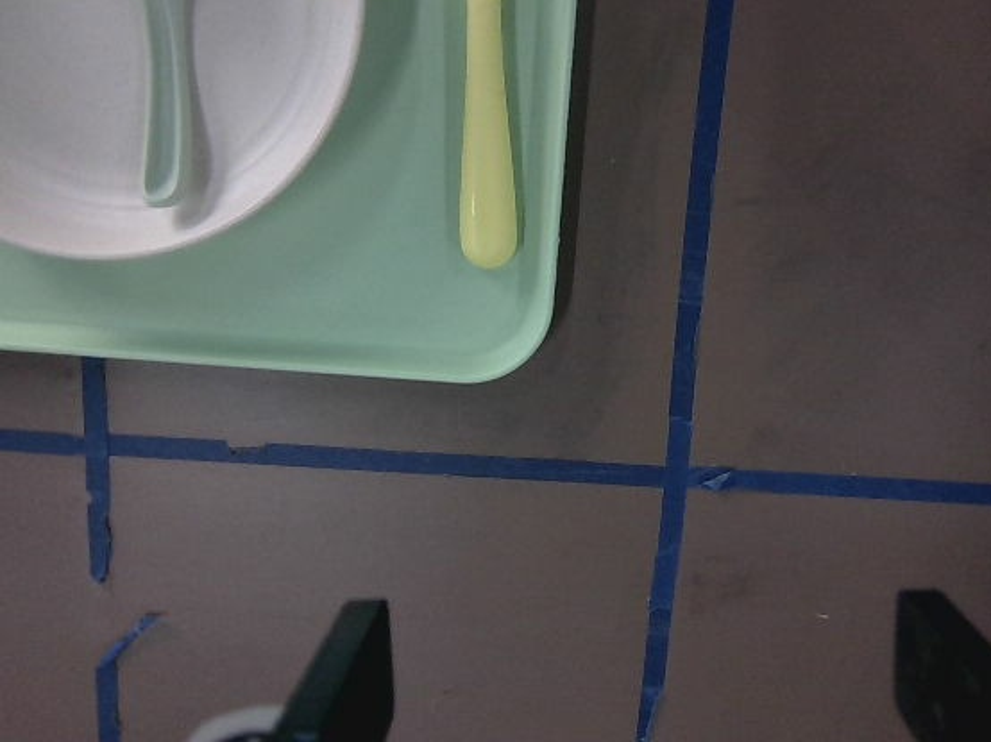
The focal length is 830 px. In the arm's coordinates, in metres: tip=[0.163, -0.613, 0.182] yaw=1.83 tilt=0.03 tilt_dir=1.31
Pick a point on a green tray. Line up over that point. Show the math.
Green tray: pixel (347, 278)
Spot straight below the gripper: (596, 399)
Offset right in the picture ≈ -0.098 m
Offset up in the picture ≈ 0.054 m
Picture right, in the arm's axes = (cos(yaw), sin(yaw)) = (cos(1.83), sin(1.83)) = (-0.256, 0.967)
Picture up, in the arm's axes = (-sin(yaw), cos(yaw)) = (-0.967, -0.256)
Move = offset right × picture right + offset up × picture up = -0.098 × (-0.256, 0.967) + 0.054 × (-0.967, -0.256) = (-0.027, -0.109) m
New position = tip + move = (0.163, -0.613) + (-0.027, -0.109) = (0.136, -0.722) m
Length of the move = √((-0.027)² + (-0.109)²) = 0.112 m
Lined up to begin with (within 0.02 m)? 0.112 ≥ 0.02, so no
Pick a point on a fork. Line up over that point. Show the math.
Fork: pixel (487, 120)
Spot straight below the gripper: (596, 399)
Offset right in the picture ≈ -0.039 m
Offset up in the picture ≈ 0.114 m
Picture right, in the arm's axes = (cos(yaw), sin(yaw)) = (cos(1.83), sin(1.83)) = (-0.256, 0.967)
Picture up, in the arm's axes = (-sin(yaw), cos(yaw)) = (-0.967, -0.256)
Move = offset right × picture right + offset up × picture up = -0.039 × (-0.256, 0.967) + 0.114 × (-0.967, -0.256) = (-0.100, -0.067) m
New position = tip + move = (0.163, -0.613) + (-0.100, -0.067) = (0.063, -0.680) m
Length of the move = √((-0.100)² + (-0.067)²) = 0.120 m
Lined up to begin with (within 0.02 m)? 0.120 ≥ 0.02, so no
